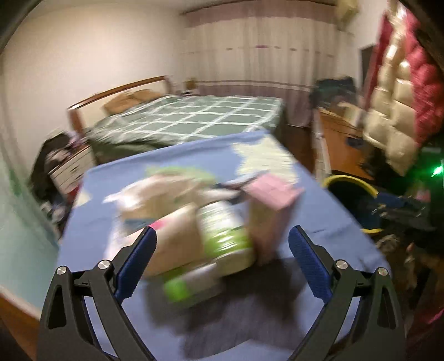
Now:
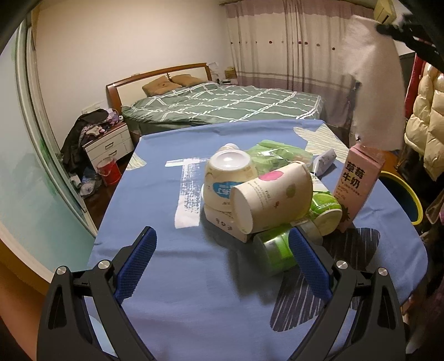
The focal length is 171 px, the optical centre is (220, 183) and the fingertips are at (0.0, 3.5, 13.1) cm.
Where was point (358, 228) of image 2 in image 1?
[285, 258]
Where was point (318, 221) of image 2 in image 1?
[218, 263]
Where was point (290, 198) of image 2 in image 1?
[175, 245]
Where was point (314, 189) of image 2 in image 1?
[220, 228]
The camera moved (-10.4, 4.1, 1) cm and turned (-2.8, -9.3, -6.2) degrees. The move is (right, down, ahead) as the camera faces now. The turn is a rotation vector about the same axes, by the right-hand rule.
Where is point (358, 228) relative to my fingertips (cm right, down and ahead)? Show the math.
Match in image 1: (285, 258)
Lens distortion: too large to triangulate
Estimated depth ≈ 20.4 cm
Right of the camera ≈ 22.7 cm
Down from the camera ≈ 7.4 cm
Offset = (right, down, depth) − fingertips = (22.7, 7.4, 20.4) − (0.0, 3.5, 13.1) = (22.7, 3.9, 7.3) cm
Between the fingers? no
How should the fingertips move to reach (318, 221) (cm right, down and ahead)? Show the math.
Match in image 1: (218, 263)
Lens distortion: too large to triangulate
Estimated depth ≈ 18.2 cm
Right of the camera ≈ 12.0 cm
Down from the camera ≈ 4.7 cm
Offset = (right, down, depth) − fingertips = (12.0, 4.7, 18.2) − (0.0, 3.5, 13.1) = (12.0, 1.2, 5.1) cm
Between the fingers? no
